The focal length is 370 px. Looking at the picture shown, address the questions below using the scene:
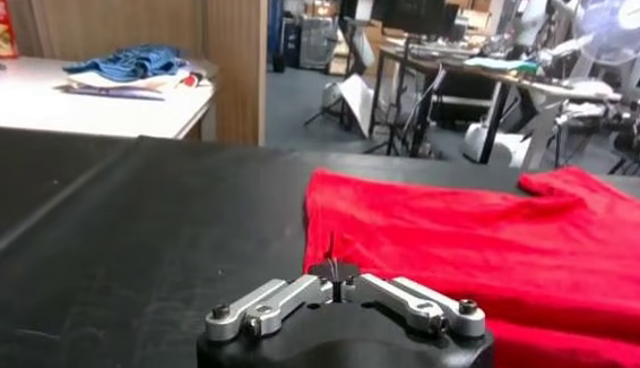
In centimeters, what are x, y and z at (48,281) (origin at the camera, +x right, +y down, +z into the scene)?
(-20.6, 7.4, 27.9)

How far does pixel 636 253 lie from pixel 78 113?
84.1 centimetres

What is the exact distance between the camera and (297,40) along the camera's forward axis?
6181 mm

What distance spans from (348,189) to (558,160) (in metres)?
3.146

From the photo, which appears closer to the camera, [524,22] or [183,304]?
[183,304]

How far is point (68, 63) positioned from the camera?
1020mm

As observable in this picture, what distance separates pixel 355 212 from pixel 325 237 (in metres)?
0.062

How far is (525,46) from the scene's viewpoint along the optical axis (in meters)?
2.603

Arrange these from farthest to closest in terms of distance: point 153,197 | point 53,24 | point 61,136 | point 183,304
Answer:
1. point 53,24
2. point 61,136
3. point 153,197
4. point 183,304

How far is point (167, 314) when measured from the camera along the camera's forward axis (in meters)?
0.263

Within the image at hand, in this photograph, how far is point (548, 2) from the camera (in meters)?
2.404

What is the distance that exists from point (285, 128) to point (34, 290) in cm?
307.8

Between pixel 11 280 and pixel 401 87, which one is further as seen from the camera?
pixel 401 87

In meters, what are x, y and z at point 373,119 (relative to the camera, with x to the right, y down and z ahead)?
(0.491, -0.589, 3.400)

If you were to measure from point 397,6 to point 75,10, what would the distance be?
157.6 cm

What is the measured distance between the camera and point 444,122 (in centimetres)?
391.2

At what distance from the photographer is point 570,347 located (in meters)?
0.255

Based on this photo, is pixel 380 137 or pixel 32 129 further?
pixel 380 137

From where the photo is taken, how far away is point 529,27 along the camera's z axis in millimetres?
2531

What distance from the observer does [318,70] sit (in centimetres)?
607.3

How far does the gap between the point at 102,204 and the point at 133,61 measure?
1.794ft

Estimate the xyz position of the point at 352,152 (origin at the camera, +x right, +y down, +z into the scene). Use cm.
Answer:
(25.3, -24.9, 292.0)

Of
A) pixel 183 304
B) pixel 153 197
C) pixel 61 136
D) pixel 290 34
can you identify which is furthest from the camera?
pixel 290 34
